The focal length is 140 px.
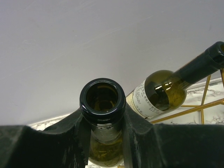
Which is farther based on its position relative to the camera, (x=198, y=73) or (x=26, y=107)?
(x=26, y=107)

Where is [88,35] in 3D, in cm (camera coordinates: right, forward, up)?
(-4.9, 26.9, 9.7)

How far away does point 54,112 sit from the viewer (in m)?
0.511

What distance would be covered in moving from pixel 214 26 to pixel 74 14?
0.863 ft

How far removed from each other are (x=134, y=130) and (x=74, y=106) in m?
0.438

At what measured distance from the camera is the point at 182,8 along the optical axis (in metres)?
0.232

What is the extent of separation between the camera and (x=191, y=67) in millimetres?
177

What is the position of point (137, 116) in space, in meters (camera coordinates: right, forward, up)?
(0.017, 0.096, -0.022)

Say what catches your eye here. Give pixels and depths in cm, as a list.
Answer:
- wine bottle [102, 100]: 11.8 cm

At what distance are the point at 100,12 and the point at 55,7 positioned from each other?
0.075 metres

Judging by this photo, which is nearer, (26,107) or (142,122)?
(142,122)

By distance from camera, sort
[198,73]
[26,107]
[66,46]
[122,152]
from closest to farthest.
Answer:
[122,152], [198,73], [66,46], [26,107]

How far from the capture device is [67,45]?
285mm

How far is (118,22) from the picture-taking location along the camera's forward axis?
0.249 m

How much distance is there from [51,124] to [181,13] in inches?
21.27

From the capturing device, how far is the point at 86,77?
366 mm

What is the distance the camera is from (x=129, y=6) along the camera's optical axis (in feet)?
0.748

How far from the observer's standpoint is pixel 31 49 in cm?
29.0
